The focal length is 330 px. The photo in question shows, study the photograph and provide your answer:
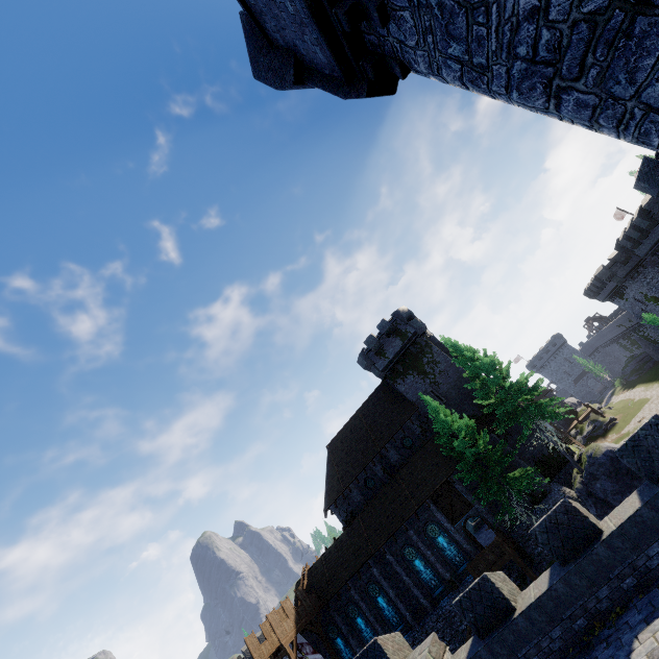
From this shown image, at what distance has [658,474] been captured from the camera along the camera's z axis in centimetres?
790

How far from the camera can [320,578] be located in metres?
33.2

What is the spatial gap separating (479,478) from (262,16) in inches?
1236

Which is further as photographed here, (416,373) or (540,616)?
(416,373)

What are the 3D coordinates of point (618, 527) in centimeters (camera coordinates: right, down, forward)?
(681, 465, 785)

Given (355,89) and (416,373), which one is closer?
(355,89)

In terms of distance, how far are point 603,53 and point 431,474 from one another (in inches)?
1230

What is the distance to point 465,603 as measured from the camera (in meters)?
9.21

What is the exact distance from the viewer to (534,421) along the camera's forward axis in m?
24.7

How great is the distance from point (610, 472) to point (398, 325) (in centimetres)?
2031

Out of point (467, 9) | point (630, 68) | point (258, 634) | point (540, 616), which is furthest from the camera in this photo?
point (258, 634)

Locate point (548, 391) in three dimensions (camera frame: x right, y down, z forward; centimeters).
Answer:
(4178, 1184, 6343)

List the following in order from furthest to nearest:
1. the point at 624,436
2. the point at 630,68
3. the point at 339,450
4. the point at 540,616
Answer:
the point at 624,436
the point at 339,450
the point at 540,616
the point at 630,68

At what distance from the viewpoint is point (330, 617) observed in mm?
31436

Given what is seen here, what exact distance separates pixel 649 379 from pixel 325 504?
64570 mm

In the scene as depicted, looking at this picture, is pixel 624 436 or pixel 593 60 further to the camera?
pixel 624 436

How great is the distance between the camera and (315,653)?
89.4ft

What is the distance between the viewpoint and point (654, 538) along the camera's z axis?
755 centimetres

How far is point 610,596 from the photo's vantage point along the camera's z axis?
25.3ft

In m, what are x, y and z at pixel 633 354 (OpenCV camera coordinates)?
(70.27, 5.72, 77.11)

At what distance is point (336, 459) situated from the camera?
38847 mm

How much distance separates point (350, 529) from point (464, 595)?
2720cm

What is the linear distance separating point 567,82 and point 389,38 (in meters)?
2.95
